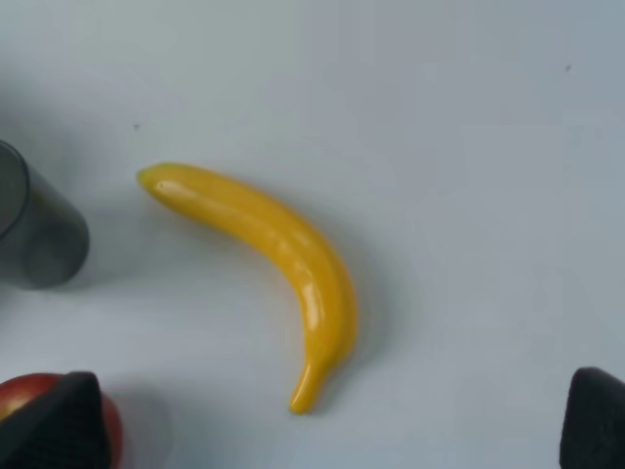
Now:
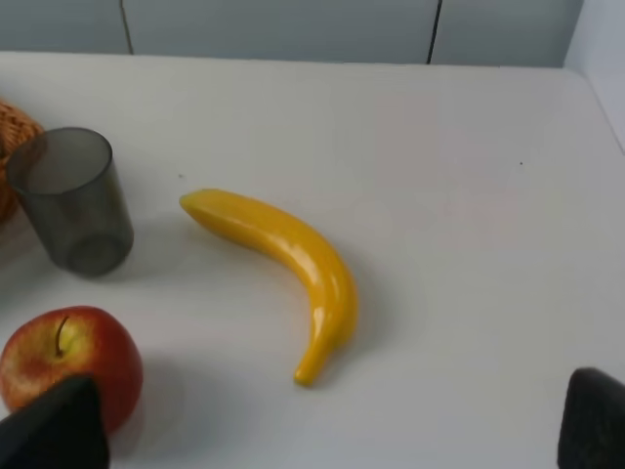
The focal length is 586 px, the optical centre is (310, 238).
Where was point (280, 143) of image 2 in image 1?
[250, 62]
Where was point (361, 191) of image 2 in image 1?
[356, 131]
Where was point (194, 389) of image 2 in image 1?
[184, 420]
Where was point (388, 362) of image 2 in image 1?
[394, 369]
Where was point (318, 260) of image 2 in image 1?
[307, 264]
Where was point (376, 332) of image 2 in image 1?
[380, 332]
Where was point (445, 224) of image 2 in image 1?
[461, 172]
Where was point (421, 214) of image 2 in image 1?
[431, 160]
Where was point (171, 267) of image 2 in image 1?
[138, 263]
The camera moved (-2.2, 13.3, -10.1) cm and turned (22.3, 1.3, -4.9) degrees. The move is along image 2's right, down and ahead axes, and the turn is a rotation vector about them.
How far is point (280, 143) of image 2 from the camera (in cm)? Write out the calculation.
Match in image 1: (250, 62)
Lens distortion: small
Corrected for the turn = (250, 62) rotated by (-22.3, -1.3, 4.9) degrees = (244, 290)
Parallax in y = 290 - 143 = 147 px
Pixels from centre = 290 - 238 = 52 px
Depth = (focal length * move down - pixels from centre * move ahead) / parallax = (586 * 13.3 - 52 * (-10.1)) / 147 = (7793.8 - (-525.2)) / 147 = 8319 / 147 = 56.6 cm
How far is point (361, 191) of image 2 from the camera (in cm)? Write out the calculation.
Match in image 1: (356, 131)
Lens distortion: small
Corrected for the turn = (356, 131) rotated by (-22.3, -1.3, 4.9) degrees = (342, 366)
Parallax in y = 366 - 191 = 175 px
Pixels from centre = 366 - 238 = 128 px
Depth = (focal length * move down - pixels from centre * move ahead) / parallax = (586 * 13.3 - 128 * (-10.1)) / 175 = (7793.8 - (-1292.8)) / 175 = 9086.6 / 175 = 51.9 cm
